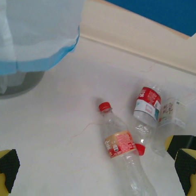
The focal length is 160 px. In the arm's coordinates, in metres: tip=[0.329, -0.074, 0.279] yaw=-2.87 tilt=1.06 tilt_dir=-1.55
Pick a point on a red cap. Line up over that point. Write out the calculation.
Red cap: at (140, 149)
Spot straight below the gripper: (40, 184)
Offset right in the image ≈ 0.212 m
Offset up in the image ≈ 0.076 m
Image right, in the arm's axes = (cos(yaw), sin(yaw)) = (cos(-2.87), sin(-2.87)) = (-0.963, -0.268)
Image up, in the arm's axes = (-sin(yaw), cos(yaw)) = (0.268, -0.963)
Move = offset right × image right + offset up × image up = 0.212 × (-0.963, -0.268) + 0.076 × (0.268, -0.963) = (-0.184, -0.130) m
Goal = tip + move = (0.329, -0.074) + (-0.184, -0.130) = (0.145, -0.204) m
Distance to move = √((-0.184)² + (-0.130)²) = 0.225 m
Lined up to begin with (within 0.02 m)? 0.225 ≥ 0.02, so no
